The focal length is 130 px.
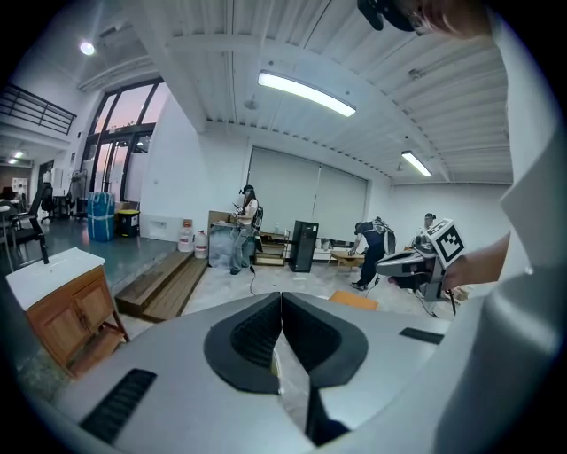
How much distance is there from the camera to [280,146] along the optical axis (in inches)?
107.87

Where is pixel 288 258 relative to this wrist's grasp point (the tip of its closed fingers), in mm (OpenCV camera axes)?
(194, 688, 3021)

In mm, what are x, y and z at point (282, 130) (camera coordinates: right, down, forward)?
(51, -2095, 2535)

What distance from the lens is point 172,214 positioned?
239.6 cm

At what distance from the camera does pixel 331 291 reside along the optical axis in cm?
206.4

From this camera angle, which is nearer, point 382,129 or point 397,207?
point 382,129

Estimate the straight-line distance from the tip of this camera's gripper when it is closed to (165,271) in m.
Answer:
2.095

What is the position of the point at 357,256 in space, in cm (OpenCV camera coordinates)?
(178.4, 67.6, 279.5)

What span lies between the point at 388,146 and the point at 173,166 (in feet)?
14.888

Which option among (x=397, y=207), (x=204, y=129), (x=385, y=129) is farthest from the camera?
(x=397, y=207)

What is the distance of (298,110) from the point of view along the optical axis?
180.9 centimetres

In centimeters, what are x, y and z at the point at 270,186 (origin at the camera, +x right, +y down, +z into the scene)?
(-21.0, -93.1, 297.6)

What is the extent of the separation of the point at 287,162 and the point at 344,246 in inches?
112.96

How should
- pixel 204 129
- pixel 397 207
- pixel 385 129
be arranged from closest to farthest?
pixel 385 129 → pixel 204 129 → pixel 397 207

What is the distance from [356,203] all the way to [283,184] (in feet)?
7.445

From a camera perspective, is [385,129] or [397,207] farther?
[397,207]

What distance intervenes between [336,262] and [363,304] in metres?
2.491

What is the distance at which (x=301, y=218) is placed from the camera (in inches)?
127.39

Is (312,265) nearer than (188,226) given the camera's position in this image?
No

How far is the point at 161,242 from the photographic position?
7.149 ft

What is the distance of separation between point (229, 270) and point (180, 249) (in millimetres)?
1020

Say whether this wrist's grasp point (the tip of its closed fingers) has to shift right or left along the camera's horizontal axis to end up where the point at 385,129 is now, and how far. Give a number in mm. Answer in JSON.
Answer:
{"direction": "right", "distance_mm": 1815}

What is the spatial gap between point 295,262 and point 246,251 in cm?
101.4

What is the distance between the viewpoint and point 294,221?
319.6 centimetres

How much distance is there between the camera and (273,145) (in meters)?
2.704

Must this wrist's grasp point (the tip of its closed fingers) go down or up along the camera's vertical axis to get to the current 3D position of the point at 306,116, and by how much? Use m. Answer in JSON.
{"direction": "up", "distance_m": 2.004}

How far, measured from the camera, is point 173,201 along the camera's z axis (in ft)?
7.772
